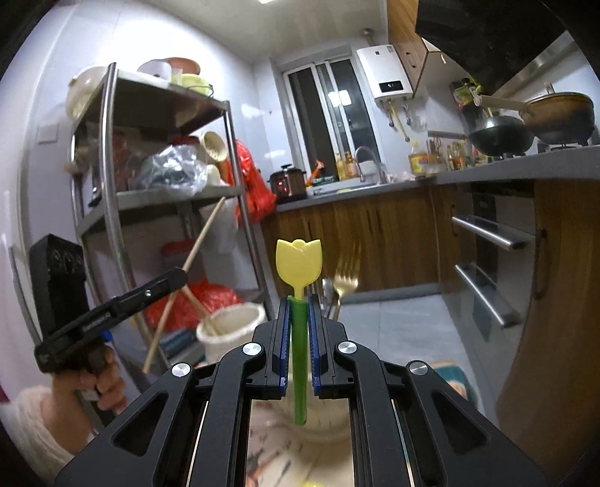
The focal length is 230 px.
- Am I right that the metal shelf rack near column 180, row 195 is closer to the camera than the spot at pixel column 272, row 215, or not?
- yes
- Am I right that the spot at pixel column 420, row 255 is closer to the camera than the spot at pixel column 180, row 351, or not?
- no
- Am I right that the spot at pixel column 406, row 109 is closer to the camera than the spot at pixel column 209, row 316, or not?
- no
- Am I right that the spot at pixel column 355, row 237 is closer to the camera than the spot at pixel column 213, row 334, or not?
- no
